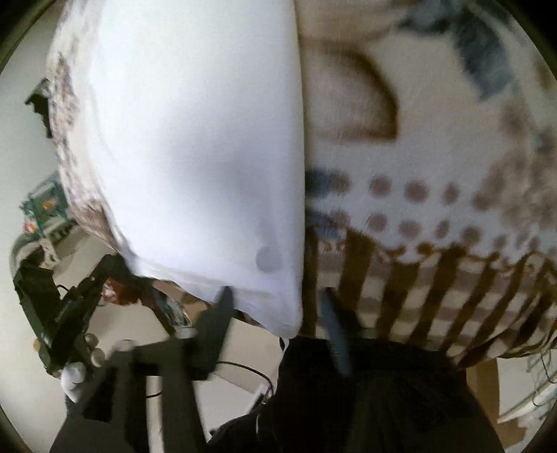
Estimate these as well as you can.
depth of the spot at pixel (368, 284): 142 millimeters
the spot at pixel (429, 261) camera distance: 111 millimeters
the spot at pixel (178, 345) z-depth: 72 millimeters
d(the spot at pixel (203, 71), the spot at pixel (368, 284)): 182 millimeters
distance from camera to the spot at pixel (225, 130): 115 millimeters
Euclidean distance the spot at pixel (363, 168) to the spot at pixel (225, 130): 82 millimeters
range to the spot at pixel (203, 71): 98 millimeters
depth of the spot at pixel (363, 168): 101 millimeters
